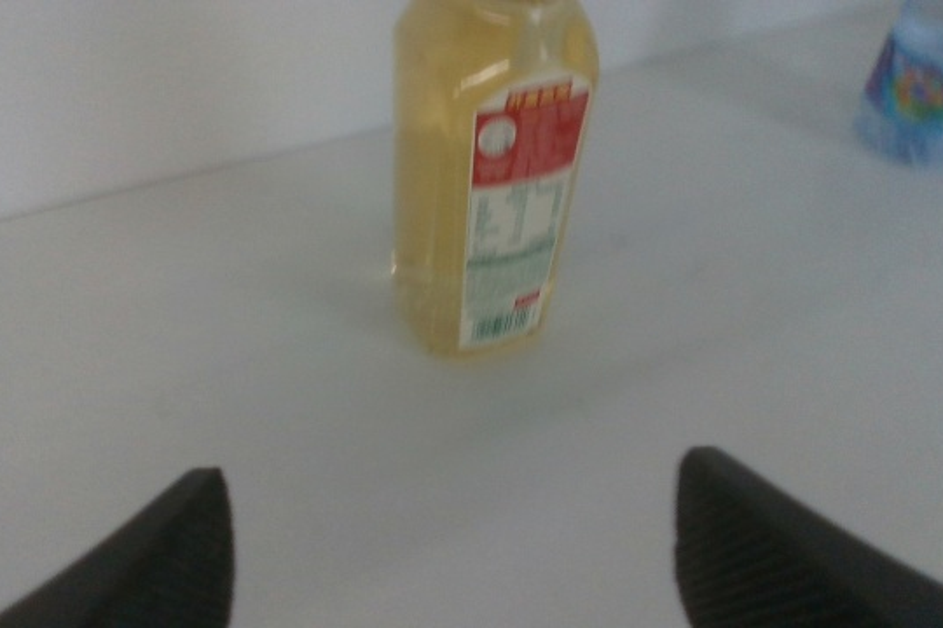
forward distance from fingertips along the approach axis to the bottle at (495,54): 14.9 centimetres
alignment offset from the gripper axis to the bottle at (495,54): Right: 1.4 centimetres, up: 5.5 centimetres
